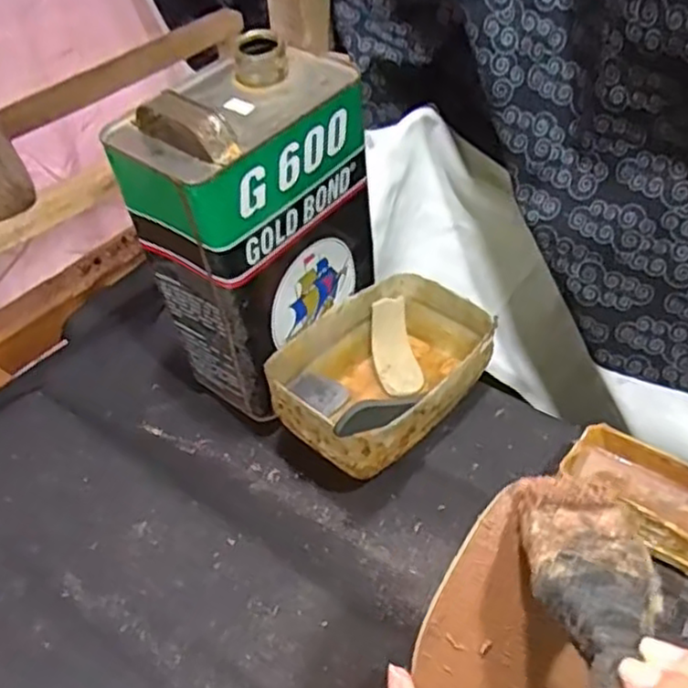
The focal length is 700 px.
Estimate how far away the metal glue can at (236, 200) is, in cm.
55.7
